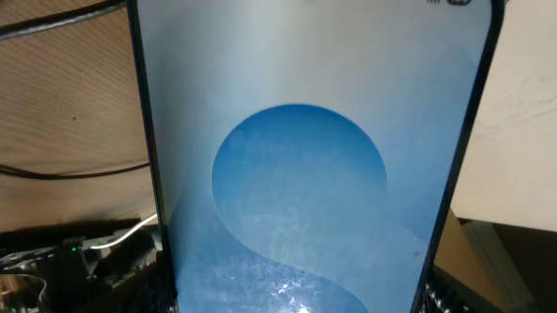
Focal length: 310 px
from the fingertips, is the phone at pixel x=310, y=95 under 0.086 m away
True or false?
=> True.
